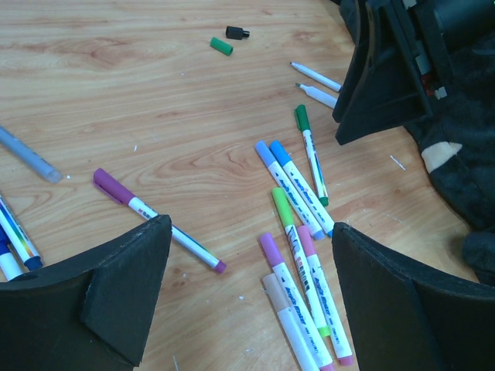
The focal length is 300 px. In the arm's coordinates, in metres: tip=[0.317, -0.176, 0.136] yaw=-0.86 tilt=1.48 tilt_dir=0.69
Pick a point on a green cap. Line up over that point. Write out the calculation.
Green cap: pixel (277, 192)
Spot straight below the gripper: (213, 292)
Offset right in the picture: about 0.054 m
Offset up in the picture: about 0.100 m
Picture right, in the arm's axes = (cos(yaw), sin(yaw)) = (cos(-0.86), sin(-0.86)) = (0.652, -0.758)
Picture up, in the arm's axes = (-sin(yaw), cos(yaw)) = (0.758, 0.652)
Move = offset right * picture right + offset up * picture up = 0.054 * (0.652, -0.758) + 0.100 * (0.758, 0.652) = (0.111, 0.024) m
New position = tip + move = (0.317, -0.176) + (0.111, 0.024) = (0.428, -0.152) m
Length of the move = sqrt(0.111^2 + 0.024^2) = 0.114 m
Lined up already (within 0.02 m)? 0.114 >= 0.02, so no
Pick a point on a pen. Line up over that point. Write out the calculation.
Pen: pixel (302, 115)
Spot straight below the gripper: (213, 292)
Offset right in the picture: about 0.088 m
Offset up in the picture: about 0.219 m
Picture right, in the arm's axes = (cos(yaw), sin(yaw)) = (cos(-0.86), sin(-0.86)) = (0.652, -0.758)
Picture up, in the arm's axes = (-sin(yaw), cos(yaw)) = (0.758, 0.652)
Move = offset right * picture right + offset up * picture up = 0.088 * (0.652, -0.758) + 0.219 * (0.758, 0.652) = (0.223, 0.076) m
New position = tip + move = (0.317, -0.176) + (0.223, 0.076) = (0.540, -0.100) m
Length of the move = sqrt(0.223^2 + 0.076^2) = 0.236 m
Lined up already (within 0.02 m)? 0.236 >= 0.02, so no
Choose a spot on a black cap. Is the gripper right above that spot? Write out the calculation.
Black cap: pixel (233, 32)
Spot straight below the gripper: (213, 292)
Offset right in the picture: about -0.009 m, after correcting for the viewing angle (in raw pixels, the point is right of the landing spot)
Offset up in the picture: about 0.352 m
Picture right, in the arm's axes = (cos(yaw), sin(yaw)) = (cos(-0.86), sin(-0.86)) = (0.652, -0.758)
Picture up, in the arm's axes = (-sin(yaw), cos(yaw)) = (0.758, 0.652)
Move = offset right * picture right + offset up * picture up = -0.009 * (0.652, -0.758) + 0.352 * (0.758, 0.652) = (0.261, 0.236) m
New position = tip + move = (0.317, -0.176) + (0.261, 0.236) = (0.578, 0.060) m
Length of the move = sqrt(0.261^2 + 0.236^2) = 0.352 m
Lined up (within 0.02 m)? 0.352 >= 0.02, so no
